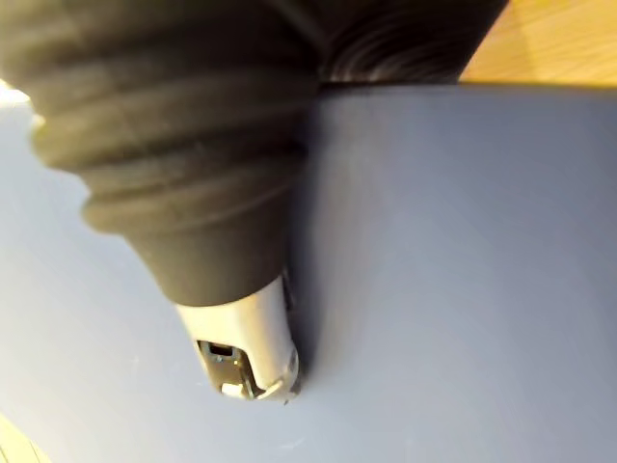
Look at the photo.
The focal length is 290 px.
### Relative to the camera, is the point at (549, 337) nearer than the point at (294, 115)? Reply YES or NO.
NO

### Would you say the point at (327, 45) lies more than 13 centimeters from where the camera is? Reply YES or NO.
NO

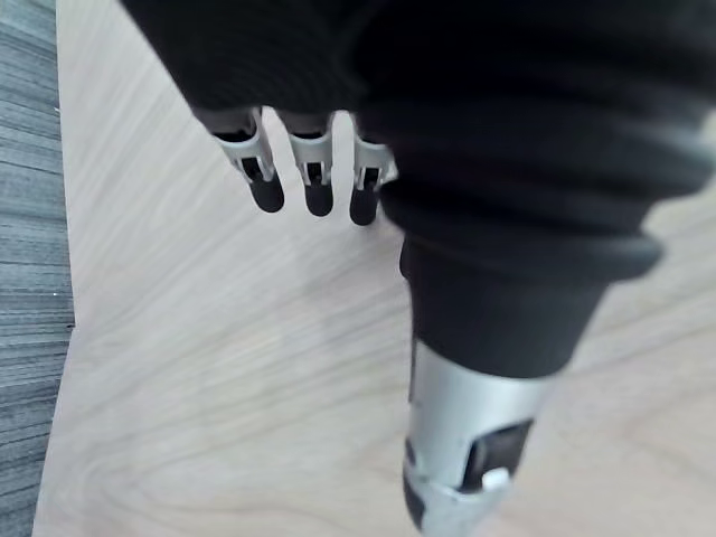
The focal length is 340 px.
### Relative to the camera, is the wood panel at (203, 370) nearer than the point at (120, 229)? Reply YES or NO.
YES

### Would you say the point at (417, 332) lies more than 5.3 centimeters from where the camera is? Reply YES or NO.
YES

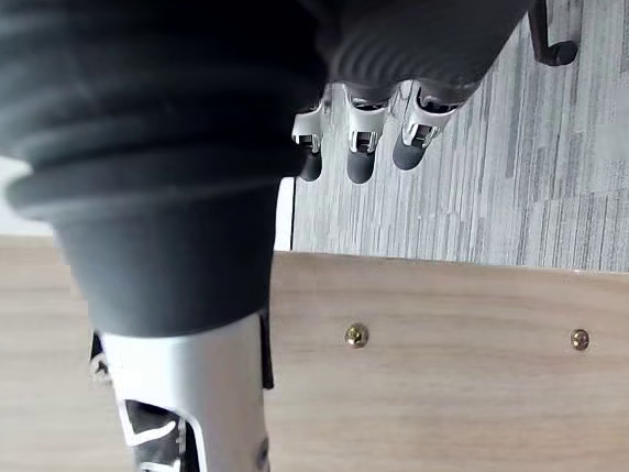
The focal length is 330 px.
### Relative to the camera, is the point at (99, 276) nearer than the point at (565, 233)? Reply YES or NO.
YES

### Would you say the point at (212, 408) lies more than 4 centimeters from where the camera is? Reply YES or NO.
YES

